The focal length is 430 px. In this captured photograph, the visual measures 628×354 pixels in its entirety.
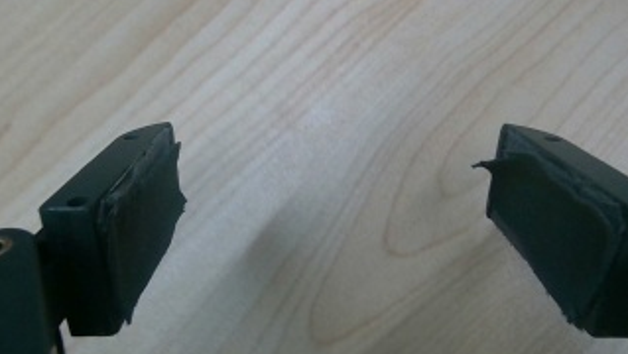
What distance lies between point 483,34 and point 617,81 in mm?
39

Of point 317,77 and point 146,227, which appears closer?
point 146,227

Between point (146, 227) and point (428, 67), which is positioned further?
point (428, 67)

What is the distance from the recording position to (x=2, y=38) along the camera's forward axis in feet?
0.550

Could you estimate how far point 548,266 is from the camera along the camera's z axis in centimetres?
8.1

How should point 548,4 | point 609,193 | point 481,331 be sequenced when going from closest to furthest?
point 609,193
point 481,331
point 548,4

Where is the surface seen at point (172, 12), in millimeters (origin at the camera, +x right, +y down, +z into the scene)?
(-53, -62, 155)

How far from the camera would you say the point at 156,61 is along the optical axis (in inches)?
5.91

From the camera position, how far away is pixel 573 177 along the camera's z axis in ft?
0.242

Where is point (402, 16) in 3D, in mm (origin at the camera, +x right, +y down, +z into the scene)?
(29, -52, 138)

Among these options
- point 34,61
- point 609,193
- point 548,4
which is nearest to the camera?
point 609,193

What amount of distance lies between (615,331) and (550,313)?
0.125 feet

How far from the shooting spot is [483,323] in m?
0.109

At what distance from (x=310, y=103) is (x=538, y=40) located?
7.1 cm

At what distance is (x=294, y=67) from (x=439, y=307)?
3.31 inches

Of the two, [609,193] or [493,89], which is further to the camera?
[493,89]

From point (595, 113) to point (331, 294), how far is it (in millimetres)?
88

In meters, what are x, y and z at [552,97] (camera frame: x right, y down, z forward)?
(0.068, -0.023, 0.122)

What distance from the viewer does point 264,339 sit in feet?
0.382

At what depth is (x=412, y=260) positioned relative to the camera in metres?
0.116

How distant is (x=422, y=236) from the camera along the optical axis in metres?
0.117

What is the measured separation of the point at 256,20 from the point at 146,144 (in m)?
0.078

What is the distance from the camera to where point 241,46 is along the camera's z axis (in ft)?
0.478
